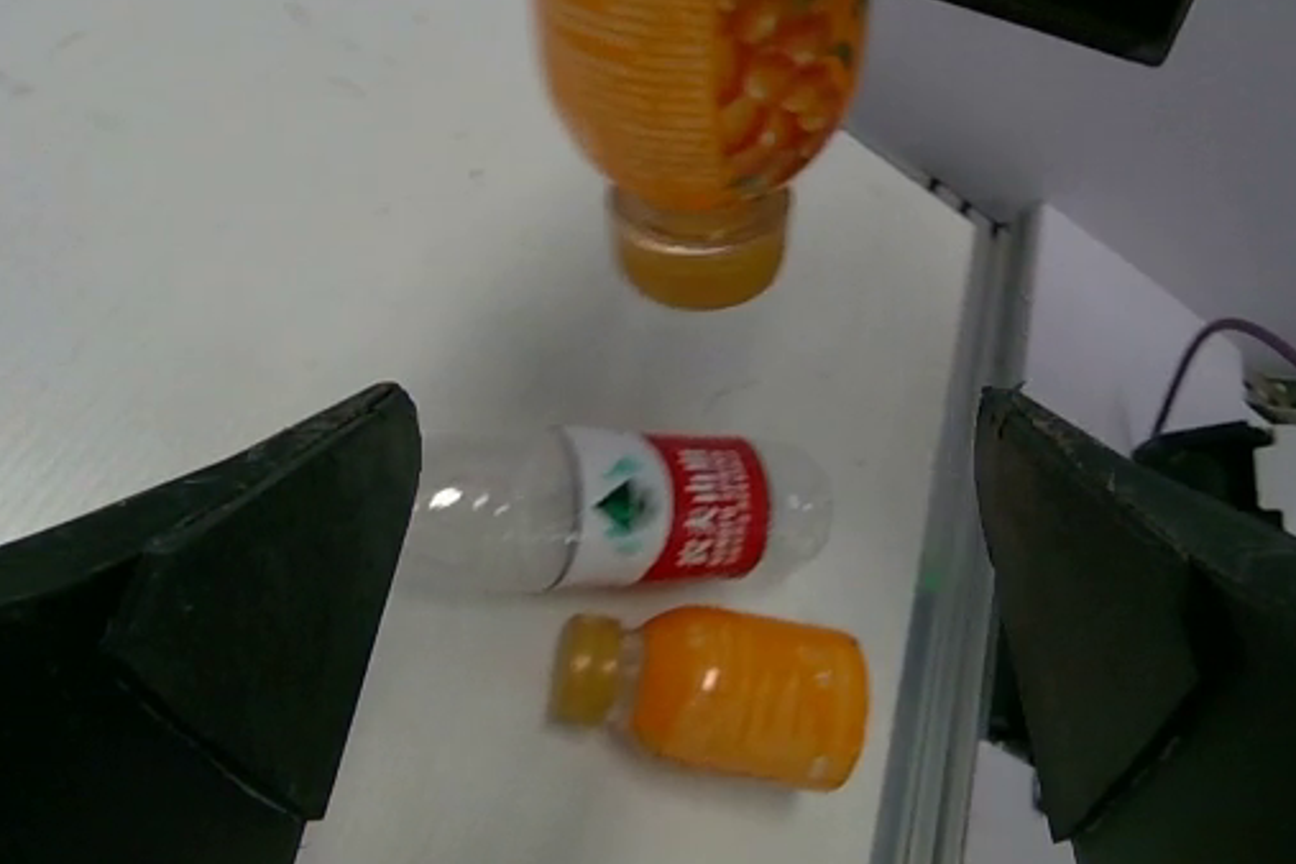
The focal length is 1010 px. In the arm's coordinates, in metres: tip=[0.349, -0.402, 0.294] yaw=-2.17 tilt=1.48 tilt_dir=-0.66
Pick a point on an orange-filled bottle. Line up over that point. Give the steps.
Orange-filled bottle: pixel (699, 54)
Going straight down, the gripper lands at: (292, 712)
Offset right in the image ≈ -0.008 m (measured parallel to the ground, though from here the point appears right of the landing spot)
Offset up in the image ≈ 0.056 m
Image right, in the arm's axes = (cos(yaw), sin(yaw)) = (cos(-2.17), sin(-2.17)) = (-0.564, -0.826)
Image up, in the arm's axes = (-sin(yaw), cos(yaw)) = (0.826, -0.564)
Move = offset right · image right + offset up · image up = -0.008 · (-0.564, -0.826) + 0.056 · (0.826, -0.564) = (0.051, -0.025) m
Target = tip + move = (0.349, -0.402) + (0.051, -0.025) = (0.400, -0.427) m
Distance to move = √(0.051² + (-0.025)²) = 0.057 m
Lined up before moving (within 0.02 m)? 0.057 ≥ 0.02, so no
